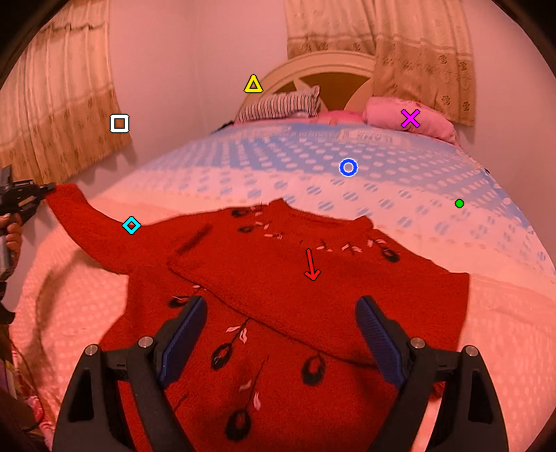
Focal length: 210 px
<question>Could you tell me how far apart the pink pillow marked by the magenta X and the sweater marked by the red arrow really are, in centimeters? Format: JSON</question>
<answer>{"answer_cm": 114.2}</answer>
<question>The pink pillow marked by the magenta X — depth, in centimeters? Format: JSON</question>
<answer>{"answer_cm": 85.3}</answer>
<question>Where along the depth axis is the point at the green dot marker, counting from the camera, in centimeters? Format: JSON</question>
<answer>{"answer_cm": 33.4}</answer>
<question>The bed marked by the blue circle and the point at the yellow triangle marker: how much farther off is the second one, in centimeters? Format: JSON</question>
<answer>{"answer_cm": 105.7}</answer>
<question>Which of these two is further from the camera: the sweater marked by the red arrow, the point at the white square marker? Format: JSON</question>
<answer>{"answer": "point at the white square marker"}</answer>
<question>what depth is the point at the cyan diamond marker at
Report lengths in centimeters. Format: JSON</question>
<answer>{"answer_cm": 38.5}</answer>
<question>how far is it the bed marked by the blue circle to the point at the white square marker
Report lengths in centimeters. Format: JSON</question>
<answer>{"answer_cm": 176.9}</answer>
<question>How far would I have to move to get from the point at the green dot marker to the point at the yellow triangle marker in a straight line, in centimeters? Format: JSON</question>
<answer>{"answer_cm": 192.7}</answer>
